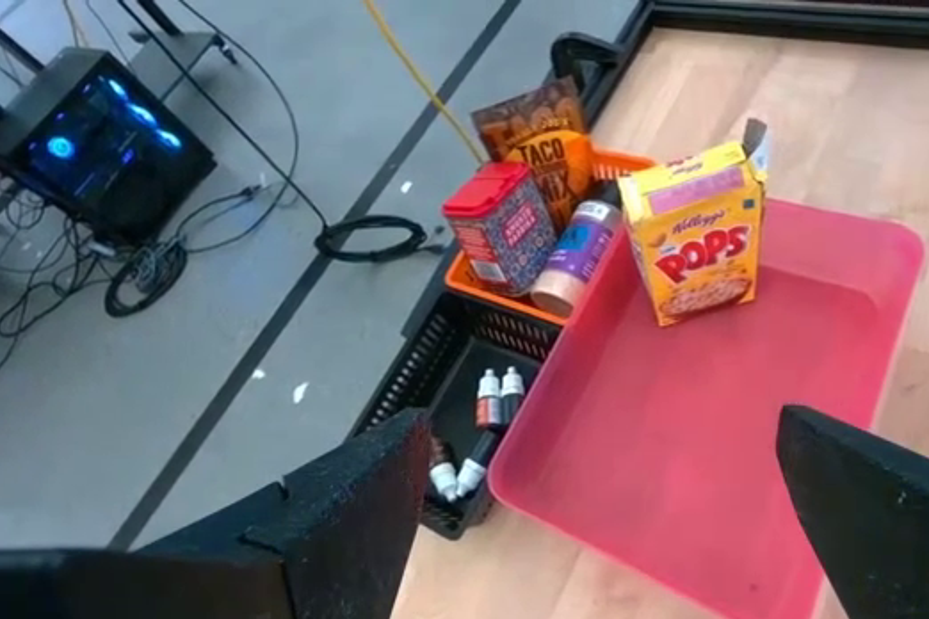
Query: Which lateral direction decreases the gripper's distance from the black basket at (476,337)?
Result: Left
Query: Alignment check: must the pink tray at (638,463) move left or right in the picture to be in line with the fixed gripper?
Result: Left
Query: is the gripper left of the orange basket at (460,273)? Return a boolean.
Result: False
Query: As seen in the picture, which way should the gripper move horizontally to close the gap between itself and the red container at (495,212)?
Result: Left
